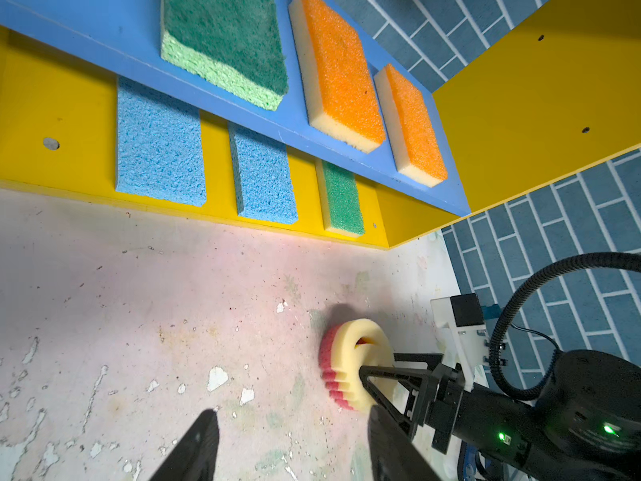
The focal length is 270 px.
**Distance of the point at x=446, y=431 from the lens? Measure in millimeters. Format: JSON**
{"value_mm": 242}

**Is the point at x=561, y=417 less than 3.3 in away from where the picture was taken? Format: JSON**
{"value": false}

